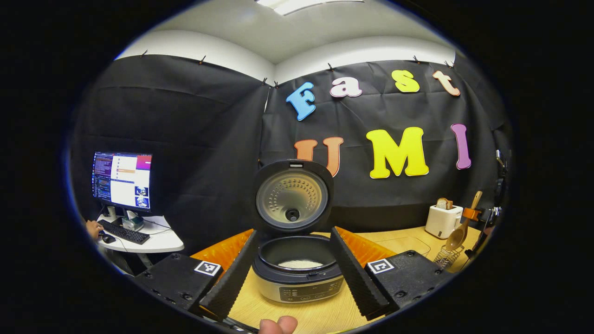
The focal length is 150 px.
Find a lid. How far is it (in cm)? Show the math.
Location: (293, 184)
Opposite edges: (252, 197), (332, 197)
Span in pixels = 332 − 252 = 80 px
Actual span ≈ 20.7 cm
Depth = focal length × actual span ÷ span in pixels = 150 × 20.7 ÷ 80 = 38.8 cm
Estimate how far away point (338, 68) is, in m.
0.84
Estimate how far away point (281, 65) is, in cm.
161.6
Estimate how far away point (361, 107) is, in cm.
74.6
